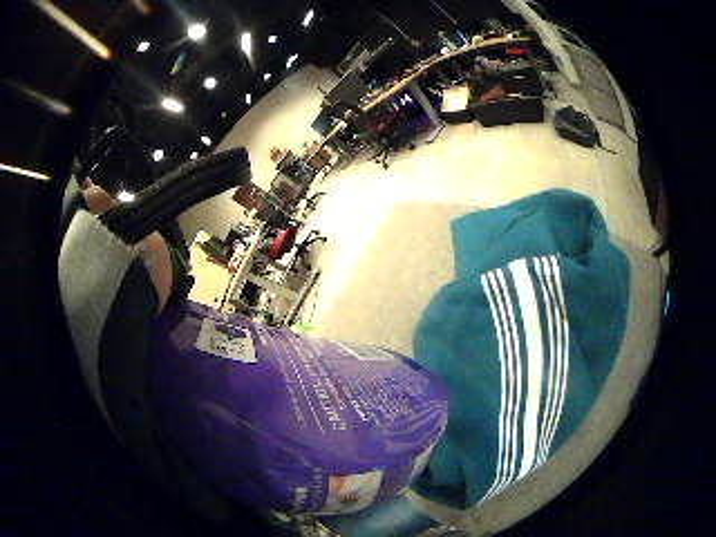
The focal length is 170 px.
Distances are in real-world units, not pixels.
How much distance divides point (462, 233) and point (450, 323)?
15.3 centimetres

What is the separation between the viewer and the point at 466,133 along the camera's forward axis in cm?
119.5

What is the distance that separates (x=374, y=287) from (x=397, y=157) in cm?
223.9

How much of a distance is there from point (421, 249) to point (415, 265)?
0.033 m

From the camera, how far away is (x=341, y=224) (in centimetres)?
232.1

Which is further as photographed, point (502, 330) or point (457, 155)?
point (457, 155)

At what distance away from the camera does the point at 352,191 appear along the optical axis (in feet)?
8.315

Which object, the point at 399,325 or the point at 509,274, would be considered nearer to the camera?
the point at 509,274

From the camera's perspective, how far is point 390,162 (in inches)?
82.97

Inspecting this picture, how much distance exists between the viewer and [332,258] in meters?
2.088

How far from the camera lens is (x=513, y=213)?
7.36 inches

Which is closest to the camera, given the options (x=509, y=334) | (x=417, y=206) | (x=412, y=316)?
(x=509, y=334)

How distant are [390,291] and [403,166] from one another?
1917 millimetres

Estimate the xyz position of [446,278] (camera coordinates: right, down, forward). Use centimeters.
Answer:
(12.7, 3.0, 24.3)

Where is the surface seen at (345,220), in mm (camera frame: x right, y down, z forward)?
(-245, -531, 2276)

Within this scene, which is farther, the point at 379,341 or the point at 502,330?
the point at 379,341

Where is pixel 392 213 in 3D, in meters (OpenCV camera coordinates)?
(0.074, -0.116, 0.420)

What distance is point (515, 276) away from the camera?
11.2cm

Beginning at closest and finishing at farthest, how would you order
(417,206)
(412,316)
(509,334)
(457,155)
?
(509,334) < (412,316) < (417,206) < (457,155)

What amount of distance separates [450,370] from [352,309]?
9.36 inches

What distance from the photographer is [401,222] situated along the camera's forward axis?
381mm

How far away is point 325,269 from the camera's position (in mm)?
2102

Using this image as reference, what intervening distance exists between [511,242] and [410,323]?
0.605 feet
